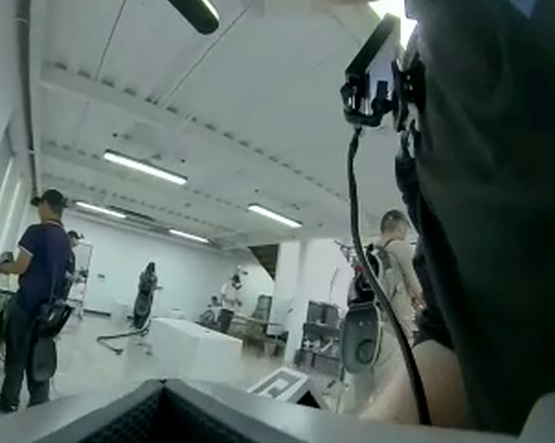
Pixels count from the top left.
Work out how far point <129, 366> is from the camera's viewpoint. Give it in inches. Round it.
105 inches

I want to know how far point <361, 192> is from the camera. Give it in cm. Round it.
439 centimetres

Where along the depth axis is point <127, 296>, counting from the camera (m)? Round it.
4.16 metres

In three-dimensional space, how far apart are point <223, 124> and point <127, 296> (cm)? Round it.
331 centimetres

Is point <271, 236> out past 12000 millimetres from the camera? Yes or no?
no

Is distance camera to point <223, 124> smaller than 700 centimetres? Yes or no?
yes

